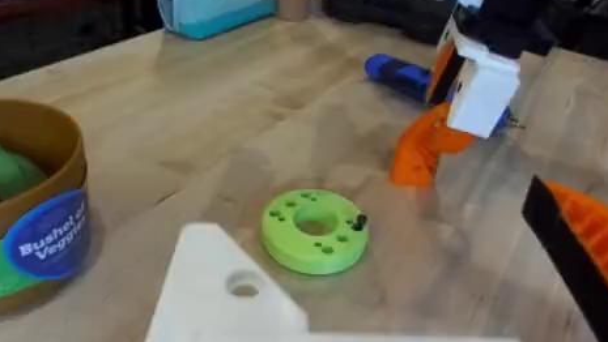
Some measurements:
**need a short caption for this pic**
Green ring on a robot's wooden workbench

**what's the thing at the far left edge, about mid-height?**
It's a brown toy-like basket with a blue "Bushel of Veggies" label and something green inside.

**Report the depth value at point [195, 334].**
Roughly 7.4 cm

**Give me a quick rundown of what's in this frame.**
A light wooden tabletop holds a lime green ring with small holes, a brown basket labeled "Bushel of Veggies" and a blue-handled tool. Orange, white and black robot parts come in from the right, and a white plate with a hole is in the foreground. A teal and light blue item sits near the back edge.

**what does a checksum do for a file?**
It gives a short value computed from the file's contents, so you can check whether the data has changed or been corrupted.

